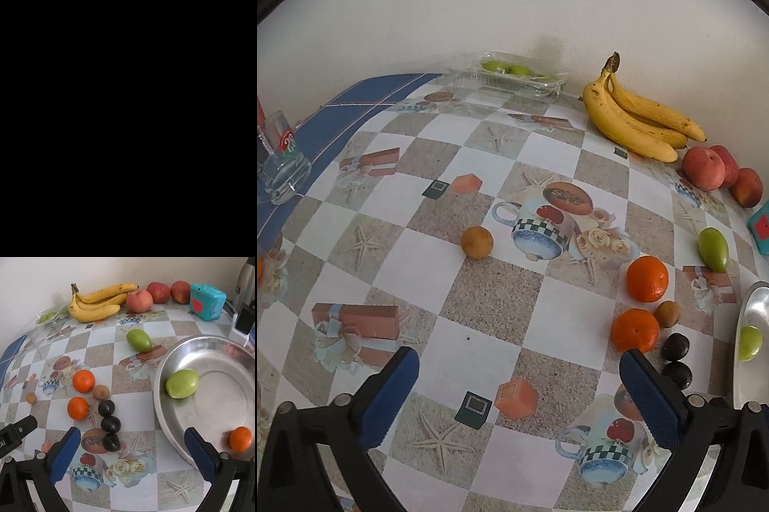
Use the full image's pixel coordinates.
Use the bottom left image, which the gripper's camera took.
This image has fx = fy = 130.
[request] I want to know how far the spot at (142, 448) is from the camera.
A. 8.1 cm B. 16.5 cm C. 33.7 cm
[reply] B
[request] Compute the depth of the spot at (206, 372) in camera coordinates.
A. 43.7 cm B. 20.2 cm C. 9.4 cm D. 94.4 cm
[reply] B
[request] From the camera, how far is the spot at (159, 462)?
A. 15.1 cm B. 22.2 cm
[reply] A
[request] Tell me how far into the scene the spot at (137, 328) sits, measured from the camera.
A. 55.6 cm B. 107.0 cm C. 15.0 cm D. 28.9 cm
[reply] D
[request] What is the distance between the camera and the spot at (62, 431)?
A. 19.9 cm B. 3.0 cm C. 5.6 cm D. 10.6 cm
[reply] A
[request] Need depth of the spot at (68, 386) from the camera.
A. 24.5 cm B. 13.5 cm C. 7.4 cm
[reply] A
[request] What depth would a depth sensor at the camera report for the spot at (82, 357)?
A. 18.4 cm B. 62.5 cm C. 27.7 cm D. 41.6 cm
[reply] C
